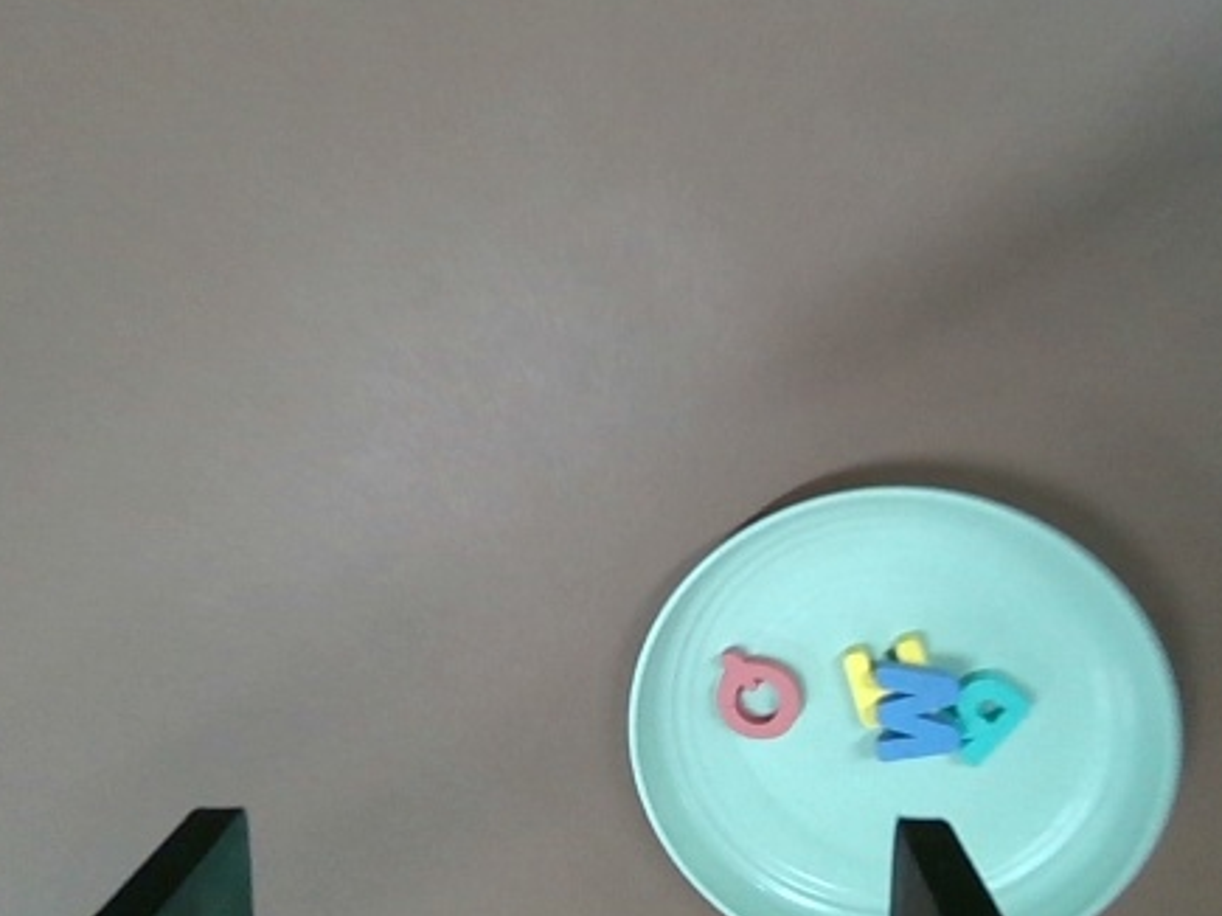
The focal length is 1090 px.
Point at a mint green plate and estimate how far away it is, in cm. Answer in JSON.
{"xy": [776, 827], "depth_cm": 44.0}
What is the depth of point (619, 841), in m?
0.46
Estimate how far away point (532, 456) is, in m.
0.43
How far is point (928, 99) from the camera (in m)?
0.37
